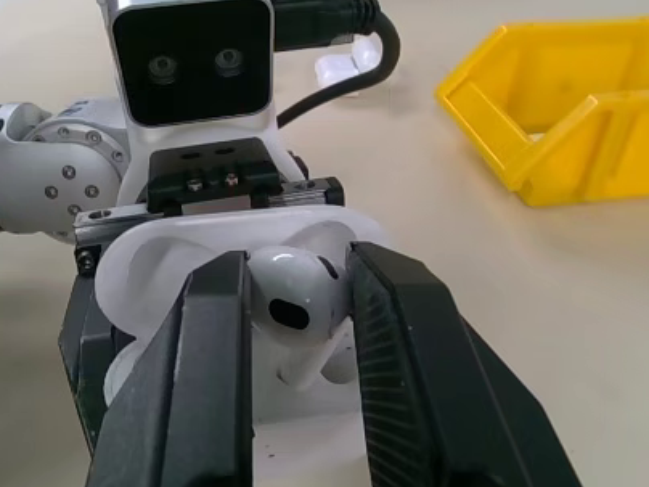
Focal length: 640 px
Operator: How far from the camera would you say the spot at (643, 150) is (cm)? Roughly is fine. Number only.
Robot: 37
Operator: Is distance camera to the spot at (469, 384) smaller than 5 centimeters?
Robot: no
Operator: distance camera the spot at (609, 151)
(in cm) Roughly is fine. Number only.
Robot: 37
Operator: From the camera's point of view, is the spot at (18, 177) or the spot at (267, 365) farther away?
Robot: spot at (18, 177)
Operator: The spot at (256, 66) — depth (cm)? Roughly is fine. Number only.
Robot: 16
